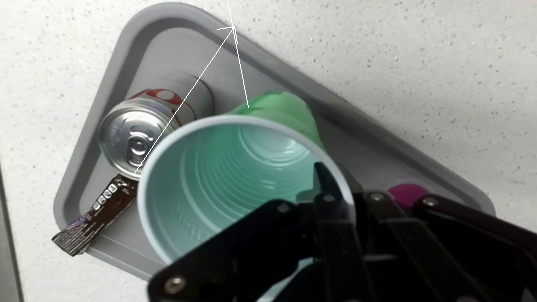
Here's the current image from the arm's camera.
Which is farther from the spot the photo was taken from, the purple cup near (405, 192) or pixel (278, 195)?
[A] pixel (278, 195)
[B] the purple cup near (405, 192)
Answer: B
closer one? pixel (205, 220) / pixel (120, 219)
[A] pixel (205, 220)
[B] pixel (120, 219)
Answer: A
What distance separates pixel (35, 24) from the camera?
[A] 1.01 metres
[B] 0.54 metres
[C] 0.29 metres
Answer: C
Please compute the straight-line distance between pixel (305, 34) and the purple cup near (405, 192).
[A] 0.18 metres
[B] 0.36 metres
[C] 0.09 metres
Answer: A
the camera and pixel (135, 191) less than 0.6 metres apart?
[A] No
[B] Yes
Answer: B
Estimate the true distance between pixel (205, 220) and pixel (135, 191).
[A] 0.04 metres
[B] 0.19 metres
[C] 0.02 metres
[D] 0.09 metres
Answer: B
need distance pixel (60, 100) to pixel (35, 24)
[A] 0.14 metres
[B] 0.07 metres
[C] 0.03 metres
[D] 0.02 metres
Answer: B
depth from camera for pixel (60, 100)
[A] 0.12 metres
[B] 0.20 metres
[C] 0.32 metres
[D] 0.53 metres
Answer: C
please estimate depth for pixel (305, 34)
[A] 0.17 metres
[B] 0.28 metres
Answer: B
